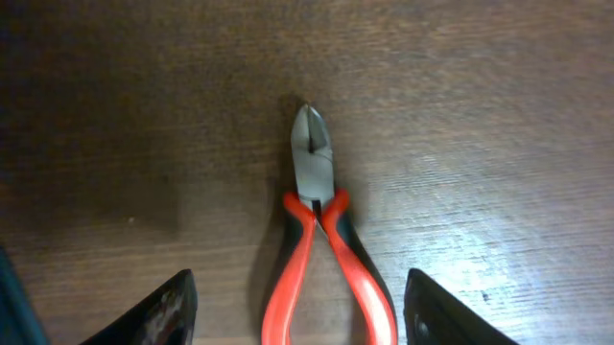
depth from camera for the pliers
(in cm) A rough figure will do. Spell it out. Eleven centimetres.
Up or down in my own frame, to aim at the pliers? Up.
